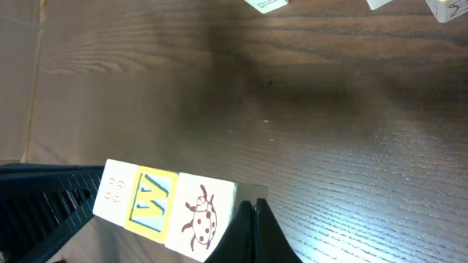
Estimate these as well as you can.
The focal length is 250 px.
Q: what's the in-plane offset to the block at pixel (x=449, y=1) from the tool tip's line
A: right: 108 mm, then up: 77 mm
Q: How far from the camera would you say the block at pixel (x=449, y=1) is?
A: 134 mm
